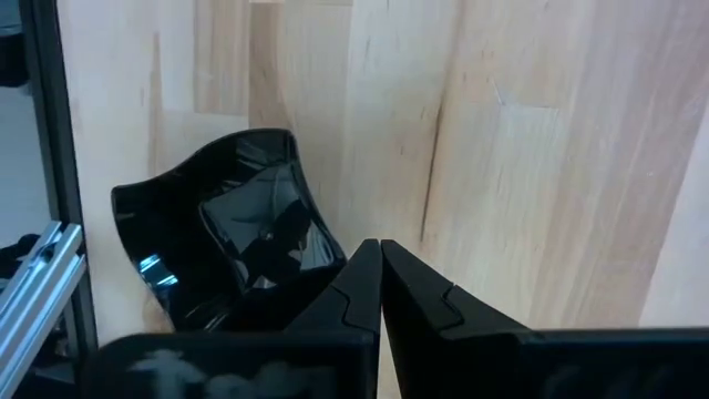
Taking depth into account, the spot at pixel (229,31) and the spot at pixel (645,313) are 22 cm apart.
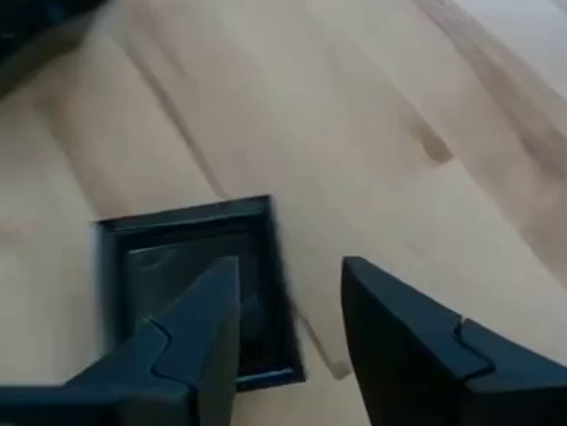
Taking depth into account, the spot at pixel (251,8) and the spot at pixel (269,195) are 9 cm apart.
